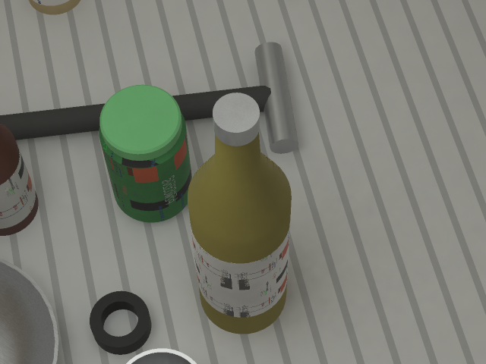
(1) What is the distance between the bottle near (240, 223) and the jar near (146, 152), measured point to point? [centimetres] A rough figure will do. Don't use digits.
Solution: Fifteen centimetres.
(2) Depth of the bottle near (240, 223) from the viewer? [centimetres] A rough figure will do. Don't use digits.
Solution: Seventy-six centimetres.
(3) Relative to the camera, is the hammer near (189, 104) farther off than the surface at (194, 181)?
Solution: Yes.
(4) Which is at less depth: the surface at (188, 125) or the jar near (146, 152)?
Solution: The jar near (146, 152).
